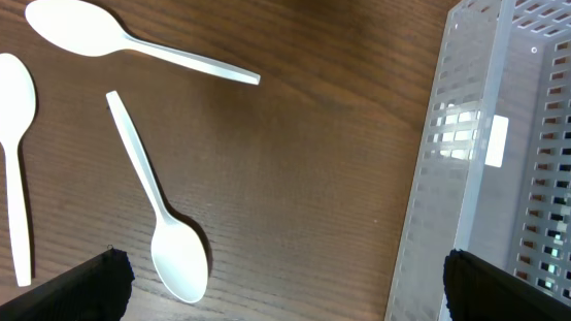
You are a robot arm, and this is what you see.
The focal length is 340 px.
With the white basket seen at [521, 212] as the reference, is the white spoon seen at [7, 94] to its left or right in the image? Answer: Left
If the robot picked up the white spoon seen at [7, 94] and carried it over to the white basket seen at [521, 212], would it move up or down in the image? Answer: Down
